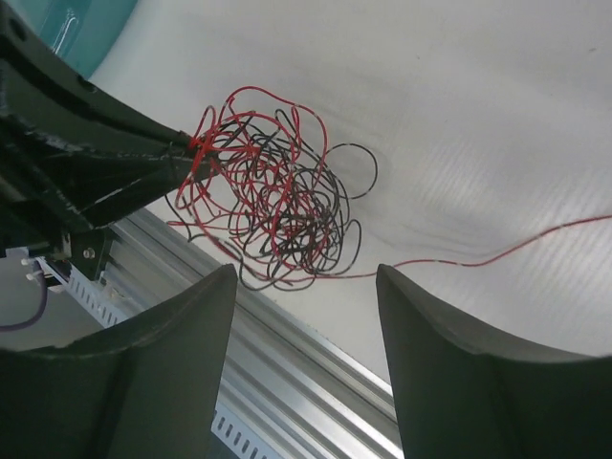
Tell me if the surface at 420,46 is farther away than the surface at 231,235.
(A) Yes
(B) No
(B)
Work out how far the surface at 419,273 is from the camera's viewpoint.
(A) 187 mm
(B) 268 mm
(B)
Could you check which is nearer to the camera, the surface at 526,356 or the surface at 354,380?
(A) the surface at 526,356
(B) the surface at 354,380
(A)
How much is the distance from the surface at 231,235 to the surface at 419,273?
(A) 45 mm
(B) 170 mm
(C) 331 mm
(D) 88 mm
(B)
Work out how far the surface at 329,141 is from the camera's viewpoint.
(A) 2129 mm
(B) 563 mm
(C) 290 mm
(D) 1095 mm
(C)
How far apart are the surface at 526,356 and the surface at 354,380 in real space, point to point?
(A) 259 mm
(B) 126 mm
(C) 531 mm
(A)
